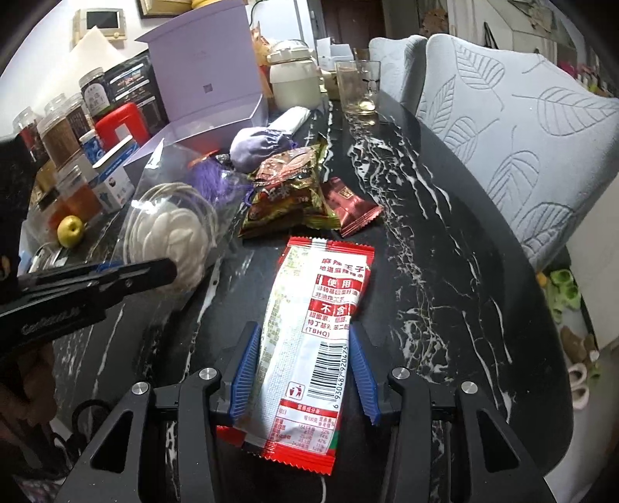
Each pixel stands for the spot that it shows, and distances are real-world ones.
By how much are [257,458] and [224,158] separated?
0.300 m

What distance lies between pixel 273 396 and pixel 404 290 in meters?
0.103

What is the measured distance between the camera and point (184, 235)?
15.0 centimetres

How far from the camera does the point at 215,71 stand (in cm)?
34.3

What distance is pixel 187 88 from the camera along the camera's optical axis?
1.180 feet

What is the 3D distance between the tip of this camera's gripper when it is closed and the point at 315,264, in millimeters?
40

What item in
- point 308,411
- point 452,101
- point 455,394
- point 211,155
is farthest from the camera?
point 452,101

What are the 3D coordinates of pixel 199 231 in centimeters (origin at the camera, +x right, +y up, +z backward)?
(-7.7, 2.4, -16.2)

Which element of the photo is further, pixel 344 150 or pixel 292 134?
pixel 292 134

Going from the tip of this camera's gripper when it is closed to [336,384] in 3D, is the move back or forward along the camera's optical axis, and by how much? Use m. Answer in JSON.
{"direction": "back", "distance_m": 0.032}

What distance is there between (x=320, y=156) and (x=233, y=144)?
13.2 cm

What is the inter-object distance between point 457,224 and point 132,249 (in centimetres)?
25.4

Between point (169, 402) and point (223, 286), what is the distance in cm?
11.2

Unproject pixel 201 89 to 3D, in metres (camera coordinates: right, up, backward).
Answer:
(-0.217, 0.368, -0.368)

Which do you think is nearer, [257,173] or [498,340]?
[498,340]

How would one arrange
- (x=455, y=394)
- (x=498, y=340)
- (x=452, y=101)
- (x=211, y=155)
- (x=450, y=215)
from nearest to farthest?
(x=455, y=394)
(x=498, y=340)
(x=450, y=215)
(x=211, y=155)
(x=452, y=101)

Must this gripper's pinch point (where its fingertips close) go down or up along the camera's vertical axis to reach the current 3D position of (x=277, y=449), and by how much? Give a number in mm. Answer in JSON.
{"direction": "down", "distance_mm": 42}

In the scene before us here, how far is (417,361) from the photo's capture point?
0.116 m

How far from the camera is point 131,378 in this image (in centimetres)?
12.7

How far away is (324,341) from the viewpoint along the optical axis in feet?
0.363

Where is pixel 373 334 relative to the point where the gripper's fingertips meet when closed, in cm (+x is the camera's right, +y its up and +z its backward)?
(3.9, -0.4, -0.2)

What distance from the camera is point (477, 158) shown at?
263mm

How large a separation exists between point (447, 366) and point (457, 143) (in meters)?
0.374

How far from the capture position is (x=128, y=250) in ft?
0.426

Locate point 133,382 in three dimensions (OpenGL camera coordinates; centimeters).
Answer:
(-12.4, -8.6, -12.5)

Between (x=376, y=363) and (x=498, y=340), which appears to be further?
(x=498, y=340)

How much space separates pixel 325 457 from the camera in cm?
7.5
